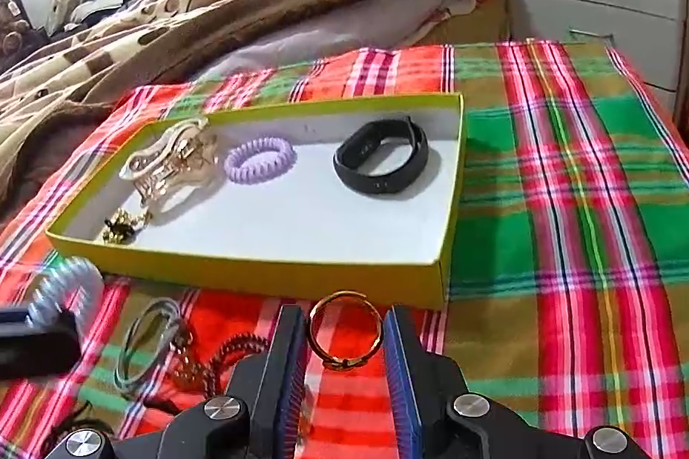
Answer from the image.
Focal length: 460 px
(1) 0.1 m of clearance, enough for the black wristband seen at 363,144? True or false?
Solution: True.
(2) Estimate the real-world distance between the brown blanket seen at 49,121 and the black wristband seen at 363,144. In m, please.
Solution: 0.513 m.
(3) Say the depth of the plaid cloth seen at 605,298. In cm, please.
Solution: 18.4 cm.
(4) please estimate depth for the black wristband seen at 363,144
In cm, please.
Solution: 30.4 cm.
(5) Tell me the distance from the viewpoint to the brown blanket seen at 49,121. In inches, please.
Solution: 22.0 in.
